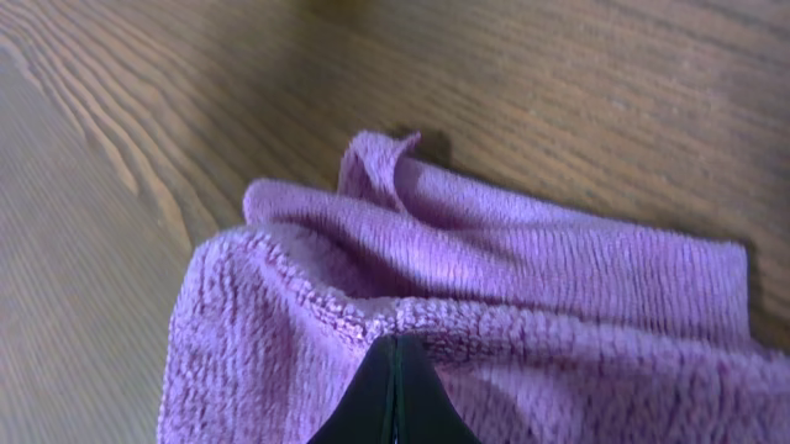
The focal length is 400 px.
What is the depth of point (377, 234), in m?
0.138
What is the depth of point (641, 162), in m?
0.141
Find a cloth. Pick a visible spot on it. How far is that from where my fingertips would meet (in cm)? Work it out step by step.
Where the fingertips would meet: at (390, 366), depth ≈ 9.5 cm
Cloth: at (572, 308), depth ≈ 12.3 cm
Ahead = object depth − fingertip depth = 12.3 − 9.5 = 2.8 cm
Right of the fingertips ≈ 5.6 cm
Down from the fingertips ≈ -0.7 cm
Distance = √(ahead² + right² + down²) = √(2.8² + 5.6² + (-0.7)²) = 6.3 cm
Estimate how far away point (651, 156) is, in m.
0.141
